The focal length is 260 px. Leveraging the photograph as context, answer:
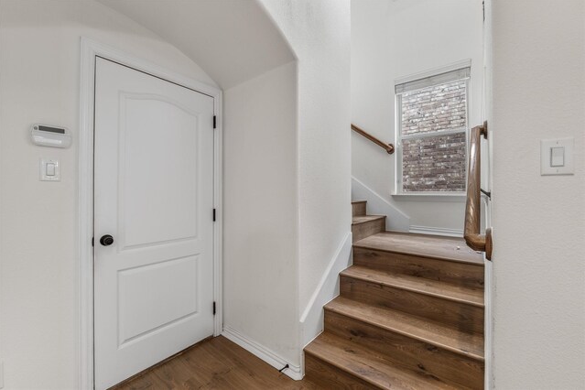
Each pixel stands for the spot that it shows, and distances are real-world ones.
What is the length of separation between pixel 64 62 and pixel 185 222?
1184mm

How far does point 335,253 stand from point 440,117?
2.13 metres

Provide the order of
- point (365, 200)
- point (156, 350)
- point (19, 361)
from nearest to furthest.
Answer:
1. point (19, 361)
2. point (156, 350)
3. point (365, 200)

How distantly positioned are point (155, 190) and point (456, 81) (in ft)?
10.6

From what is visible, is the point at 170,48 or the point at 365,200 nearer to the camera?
the point at 170,48

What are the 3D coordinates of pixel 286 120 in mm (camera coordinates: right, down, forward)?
(-44, -512, 1755)

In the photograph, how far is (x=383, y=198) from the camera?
3352 mm

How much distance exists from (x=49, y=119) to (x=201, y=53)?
3.38ft

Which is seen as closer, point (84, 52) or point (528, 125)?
point (528, 125)

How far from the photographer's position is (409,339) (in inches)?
59.3

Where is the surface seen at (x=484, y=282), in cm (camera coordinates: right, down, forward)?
(125, 57, 167)

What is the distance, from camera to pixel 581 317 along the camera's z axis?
0.79 metres

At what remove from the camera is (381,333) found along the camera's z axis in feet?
5.30

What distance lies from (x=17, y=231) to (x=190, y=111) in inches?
48.8

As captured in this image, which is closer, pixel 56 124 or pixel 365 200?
pixel 56 124

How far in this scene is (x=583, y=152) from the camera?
0.78 m

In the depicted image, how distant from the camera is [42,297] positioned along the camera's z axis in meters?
1.36

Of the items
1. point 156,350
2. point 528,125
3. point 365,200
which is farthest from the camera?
point 365,200

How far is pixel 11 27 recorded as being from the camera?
49.6 inches

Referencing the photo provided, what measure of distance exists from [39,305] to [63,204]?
0.54 metres

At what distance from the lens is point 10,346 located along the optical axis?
4.18ft

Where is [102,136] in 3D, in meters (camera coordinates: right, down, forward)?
(-1.16, -0.36, 1.56)

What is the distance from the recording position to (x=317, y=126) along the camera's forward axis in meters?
1.89
